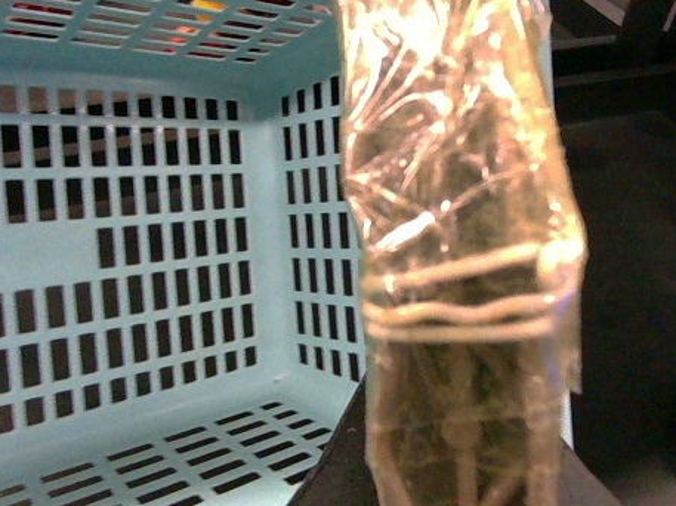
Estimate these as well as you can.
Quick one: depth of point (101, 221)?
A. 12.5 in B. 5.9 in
A. 12.5 in

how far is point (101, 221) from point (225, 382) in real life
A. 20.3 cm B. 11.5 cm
B. 11.5 cm

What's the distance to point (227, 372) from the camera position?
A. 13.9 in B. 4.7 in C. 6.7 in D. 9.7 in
A. 13.9 in

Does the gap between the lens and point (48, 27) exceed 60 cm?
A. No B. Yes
A. No

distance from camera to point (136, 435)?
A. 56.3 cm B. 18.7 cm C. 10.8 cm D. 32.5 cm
D. 32.5 cm

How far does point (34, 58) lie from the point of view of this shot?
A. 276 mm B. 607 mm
A. 276 mm

